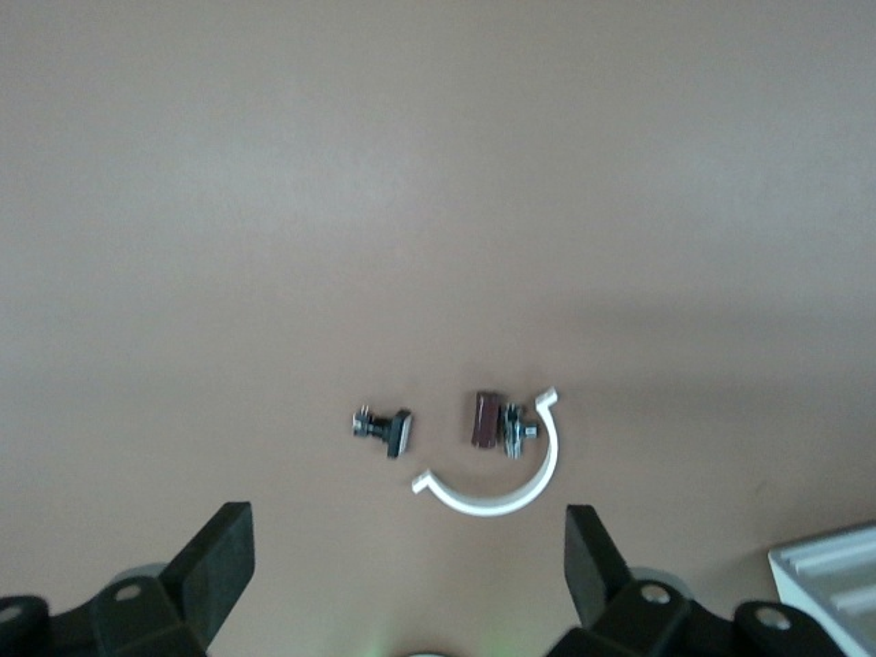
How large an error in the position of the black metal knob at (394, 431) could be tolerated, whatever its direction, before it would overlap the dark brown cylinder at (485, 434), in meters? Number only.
0.069
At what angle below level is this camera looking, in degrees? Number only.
80
